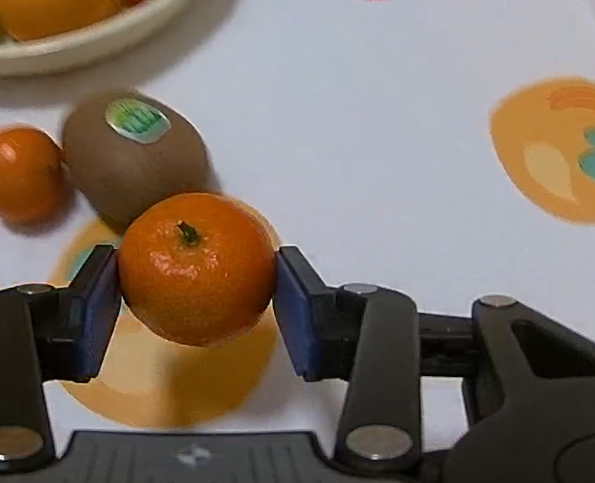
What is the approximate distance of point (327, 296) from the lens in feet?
0.369

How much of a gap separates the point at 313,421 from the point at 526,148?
15.4 cm

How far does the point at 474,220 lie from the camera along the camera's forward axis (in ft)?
0.824

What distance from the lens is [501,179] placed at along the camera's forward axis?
0.262 m

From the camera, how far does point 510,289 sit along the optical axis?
0.236 meters

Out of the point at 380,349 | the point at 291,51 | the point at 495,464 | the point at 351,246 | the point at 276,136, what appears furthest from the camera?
the point at 291,51

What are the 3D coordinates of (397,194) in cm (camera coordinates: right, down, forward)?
(4.1, -1.8, 25.6)

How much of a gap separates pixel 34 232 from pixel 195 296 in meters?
0.135

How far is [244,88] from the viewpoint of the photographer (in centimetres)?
28.0

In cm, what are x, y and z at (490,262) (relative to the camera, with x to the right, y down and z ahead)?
(7.7, 1.0, 24.2)

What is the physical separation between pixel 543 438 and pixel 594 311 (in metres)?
0.192

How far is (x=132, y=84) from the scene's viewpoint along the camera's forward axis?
277mm

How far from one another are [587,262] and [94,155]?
0.655ft

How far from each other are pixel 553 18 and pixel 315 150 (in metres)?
0.170

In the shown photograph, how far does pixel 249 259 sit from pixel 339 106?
0.533 ft

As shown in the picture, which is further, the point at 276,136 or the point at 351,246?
the point at 276,136

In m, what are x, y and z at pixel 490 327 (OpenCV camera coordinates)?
(0.029, 0.014, 0.092)

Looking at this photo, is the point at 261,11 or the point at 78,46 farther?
the point at 261,11

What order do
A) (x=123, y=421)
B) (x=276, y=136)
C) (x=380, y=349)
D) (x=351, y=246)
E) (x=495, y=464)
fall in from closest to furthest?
1. (x=495, y=464)
2. (x=380, y=349)
3. (x=123, y=421)
4. (x=351, y=246)
5. (x=276, y=136)

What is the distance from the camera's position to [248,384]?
0.694ft

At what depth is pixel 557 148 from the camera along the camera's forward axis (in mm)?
272

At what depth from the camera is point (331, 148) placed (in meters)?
0.266

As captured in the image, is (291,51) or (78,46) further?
(291,51)
